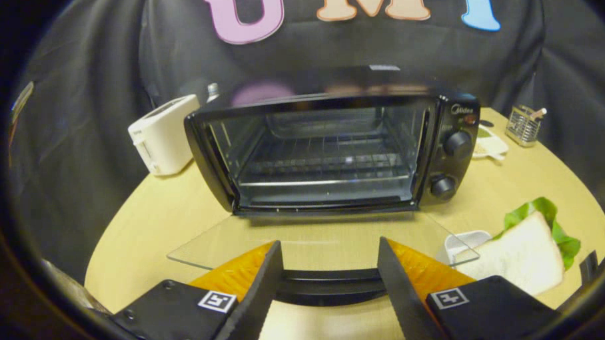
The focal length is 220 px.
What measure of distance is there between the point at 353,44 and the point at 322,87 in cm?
46.2

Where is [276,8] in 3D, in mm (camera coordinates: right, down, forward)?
(-104, -546, 478)

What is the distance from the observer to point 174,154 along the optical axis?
450 mm

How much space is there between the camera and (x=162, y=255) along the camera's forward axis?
265 millimetres

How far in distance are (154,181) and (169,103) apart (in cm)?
25.2

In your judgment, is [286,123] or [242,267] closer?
[242,267]

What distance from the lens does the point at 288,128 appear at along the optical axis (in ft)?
1.39

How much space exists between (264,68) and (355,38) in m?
0.30

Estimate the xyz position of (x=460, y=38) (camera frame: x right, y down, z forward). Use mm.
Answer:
(490, -489, 433)

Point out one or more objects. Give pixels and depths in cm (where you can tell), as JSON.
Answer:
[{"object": "wire holder", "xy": [523, 124]}, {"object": "round wooden table", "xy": [156, 224], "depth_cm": 32.8}, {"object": "black toaster oven", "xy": [329, 144]}, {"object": "small white dish", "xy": [462, 244], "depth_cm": 19.0}, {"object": "white toaster", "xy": [164, 133], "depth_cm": 41.4}, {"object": "white plate", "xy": [489, 146], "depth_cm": 37.5}]

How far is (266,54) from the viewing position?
1.934ft

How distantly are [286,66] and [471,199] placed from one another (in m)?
0.64

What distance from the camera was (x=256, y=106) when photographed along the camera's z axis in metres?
0.20

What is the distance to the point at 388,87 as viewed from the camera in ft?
0.66

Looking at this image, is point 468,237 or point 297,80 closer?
point 468,237

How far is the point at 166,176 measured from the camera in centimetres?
47.4

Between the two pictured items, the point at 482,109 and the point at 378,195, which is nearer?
the point at 378,195

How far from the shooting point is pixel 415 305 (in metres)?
0.06
